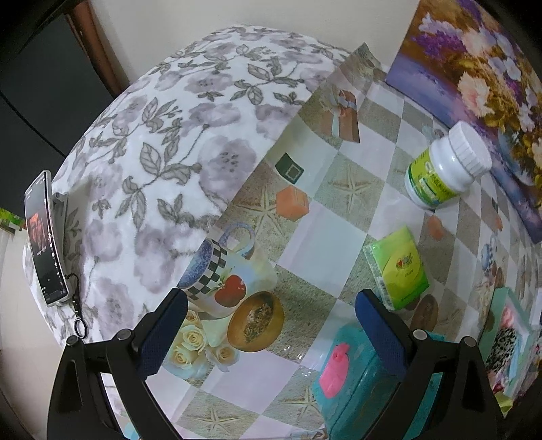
distance camera the floral fleece blanket located at (163, 142)
=> 8.2 inches
Which is closer to where the photo was taken from, point (92, 198) or the teal zip case located at (352, 382)?
=> The teal zip case located at (352, 382)
Kindly provide the distance between the teal zip case located at (352, 382) and point (188, 206).
=> 7.6 inches
Say which is more distant from the camera: point (241, 68) or point (188, 206).
=> Point (241, 68)
What's the length of the vector from the floral fleece blanket located at (163, 142) to point (116, 351)?
=> 9.0 inches
is point (332, 220) further away than 4 inches from cam
=> Yes
Range to point (407, 341)?
=> 2.4 inches
